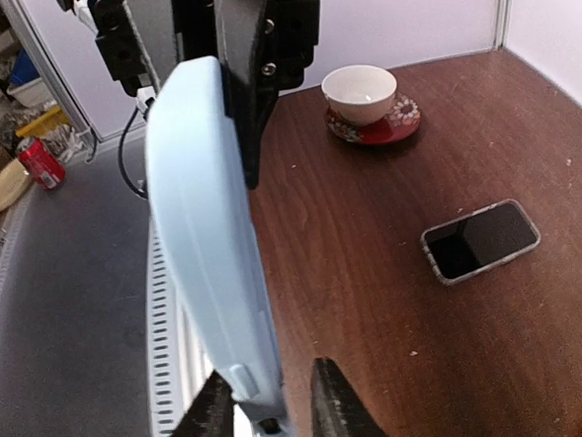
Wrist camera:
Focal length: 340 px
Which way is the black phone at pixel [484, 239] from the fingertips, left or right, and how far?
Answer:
250 mm to the right
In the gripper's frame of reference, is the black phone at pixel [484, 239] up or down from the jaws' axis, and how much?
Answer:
94 mm down
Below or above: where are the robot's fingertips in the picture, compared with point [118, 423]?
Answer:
Above
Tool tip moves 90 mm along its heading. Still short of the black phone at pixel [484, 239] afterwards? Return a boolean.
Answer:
True
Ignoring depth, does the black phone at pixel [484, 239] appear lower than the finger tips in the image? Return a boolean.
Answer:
False
